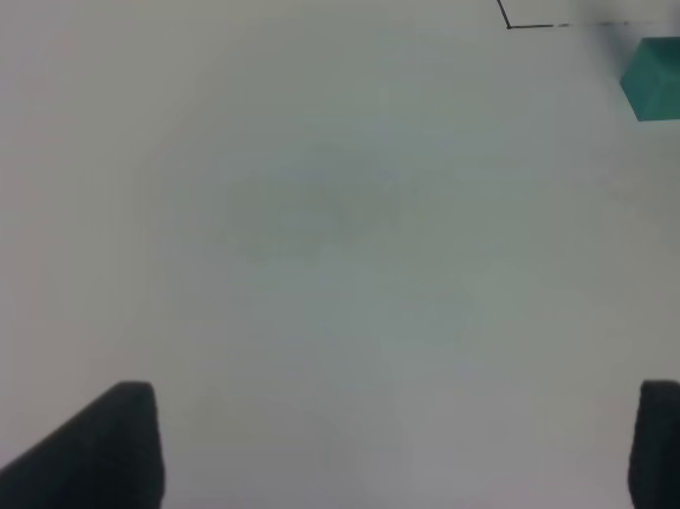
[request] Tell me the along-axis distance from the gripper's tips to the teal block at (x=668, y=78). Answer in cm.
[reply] 36.6 cm.
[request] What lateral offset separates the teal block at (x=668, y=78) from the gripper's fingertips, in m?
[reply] Probably 0.183 m to the right.
